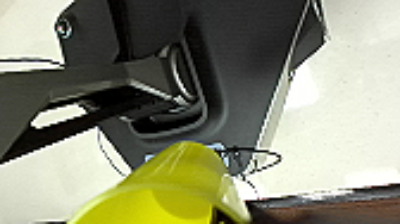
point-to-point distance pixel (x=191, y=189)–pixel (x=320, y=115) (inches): 27.3
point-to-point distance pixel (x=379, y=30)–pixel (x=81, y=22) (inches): 31.6
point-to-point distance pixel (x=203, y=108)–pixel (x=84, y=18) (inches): 17.3
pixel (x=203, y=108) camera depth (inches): 16.8
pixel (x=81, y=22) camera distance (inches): 23.3
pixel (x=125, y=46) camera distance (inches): 22.0
